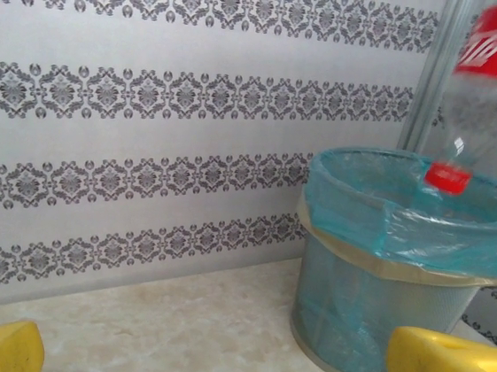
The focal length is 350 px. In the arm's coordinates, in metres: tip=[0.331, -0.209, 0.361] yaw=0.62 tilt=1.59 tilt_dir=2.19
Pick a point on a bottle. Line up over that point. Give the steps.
Bottle: pixel (472, 93)
Where the gripper would land: below the picture
Offset right in the picture ≈ 0.183 m
Offset up in the picture ≈ 0.198 m
Picture right, in the arm's axes = (cos(yaw), sin(yaw)) = (cos(0.62), sin(0.62)) = (0.814, 0.581)
Picture up, in the arm's axes = (-sin(yaw), cos(yaw)) = (-0.581, 0.814)
Move = offset right × picture right + offset up × picture up = 0.183 × (0.814, 0.581) + 0.198 × (-0.581, 0.814) = (0.034, 0.267) m
Goal = tip + move = (0.331, -0.209) + (0.034, 0.267) = (0.365, 0.058) m
Length of the move = √(0.034² + 0.267²) = 0.269 m
Lined up before moving (within 0.02 m)? 0.269 ≥ 0.02, so no
